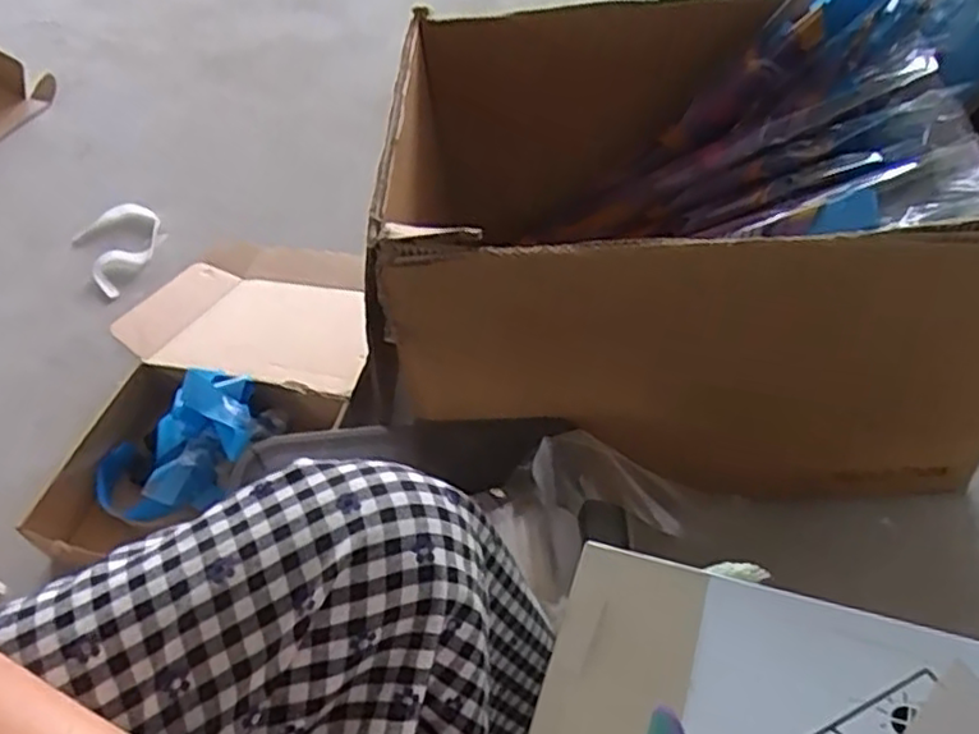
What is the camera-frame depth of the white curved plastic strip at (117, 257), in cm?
138.7
